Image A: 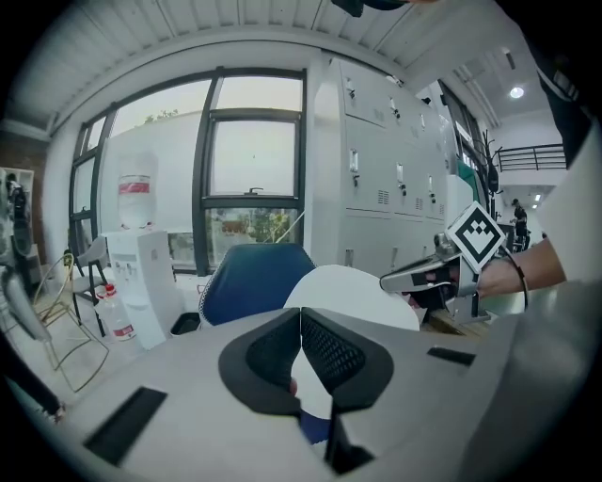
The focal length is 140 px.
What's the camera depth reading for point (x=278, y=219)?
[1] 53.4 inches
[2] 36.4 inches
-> 1
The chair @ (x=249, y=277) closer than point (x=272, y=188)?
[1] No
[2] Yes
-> 2
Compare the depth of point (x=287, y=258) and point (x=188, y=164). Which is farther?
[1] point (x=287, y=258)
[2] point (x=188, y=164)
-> 2
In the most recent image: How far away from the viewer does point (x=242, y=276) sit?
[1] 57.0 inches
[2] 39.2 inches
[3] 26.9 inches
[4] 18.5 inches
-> 4
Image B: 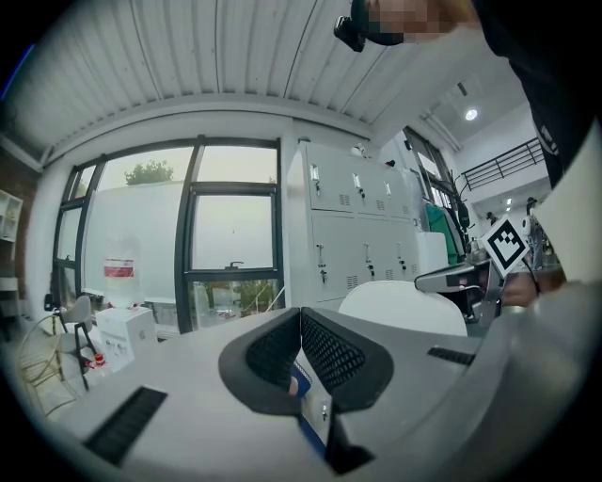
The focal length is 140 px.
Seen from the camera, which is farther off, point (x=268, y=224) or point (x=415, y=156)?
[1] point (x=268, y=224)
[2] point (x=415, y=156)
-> 2
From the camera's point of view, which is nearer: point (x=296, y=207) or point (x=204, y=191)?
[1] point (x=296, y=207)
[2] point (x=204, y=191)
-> 1
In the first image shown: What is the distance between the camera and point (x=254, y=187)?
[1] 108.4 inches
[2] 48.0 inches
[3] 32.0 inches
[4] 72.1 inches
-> 2
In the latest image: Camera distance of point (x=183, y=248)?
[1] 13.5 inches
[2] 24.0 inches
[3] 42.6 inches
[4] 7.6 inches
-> 3
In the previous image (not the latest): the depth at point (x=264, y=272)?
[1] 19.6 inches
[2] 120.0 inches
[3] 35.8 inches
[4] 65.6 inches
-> 1
